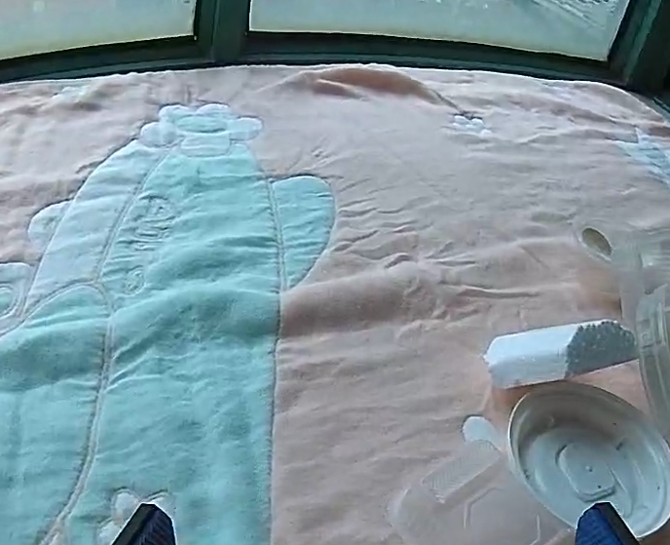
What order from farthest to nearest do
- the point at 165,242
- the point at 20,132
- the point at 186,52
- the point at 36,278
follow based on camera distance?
1. the point at 186,52
2. the point at 20,132
3. the point at 165,242
4. the point at 36,278

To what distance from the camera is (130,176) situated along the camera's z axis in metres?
0.416

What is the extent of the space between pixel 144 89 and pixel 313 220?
0.242 metres

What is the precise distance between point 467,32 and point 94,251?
58.1 cm

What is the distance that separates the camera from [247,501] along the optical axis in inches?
9.51

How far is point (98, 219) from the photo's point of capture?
0.376m

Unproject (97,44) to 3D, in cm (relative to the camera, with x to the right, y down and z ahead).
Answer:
(-25.1, -24.7, 57.1)

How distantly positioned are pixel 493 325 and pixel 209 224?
0.190 metres

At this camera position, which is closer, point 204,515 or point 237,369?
point 204,515

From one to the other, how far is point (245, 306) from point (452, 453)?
0.134 metres

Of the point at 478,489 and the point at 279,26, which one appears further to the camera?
the point at 279,26

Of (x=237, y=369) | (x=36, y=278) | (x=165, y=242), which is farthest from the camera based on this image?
(x=165, y=242)

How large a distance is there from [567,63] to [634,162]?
10.92 inches

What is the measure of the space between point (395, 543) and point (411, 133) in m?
0.382

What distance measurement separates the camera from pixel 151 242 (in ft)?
1.210

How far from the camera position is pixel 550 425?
0.953 feet

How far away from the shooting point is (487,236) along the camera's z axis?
42.2cm

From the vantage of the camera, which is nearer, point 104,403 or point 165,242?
point 104,403

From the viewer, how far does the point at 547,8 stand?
2.440ft

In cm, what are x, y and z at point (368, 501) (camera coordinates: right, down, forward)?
(1.4, 10.0, 25.0)

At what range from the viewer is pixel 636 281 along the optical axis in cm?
31.8

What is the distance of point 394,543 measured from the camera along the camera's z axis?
0.235 meters

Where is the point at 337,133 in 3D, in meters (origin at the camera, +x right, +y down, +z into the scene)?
(0.001, -0.120, 0.507)
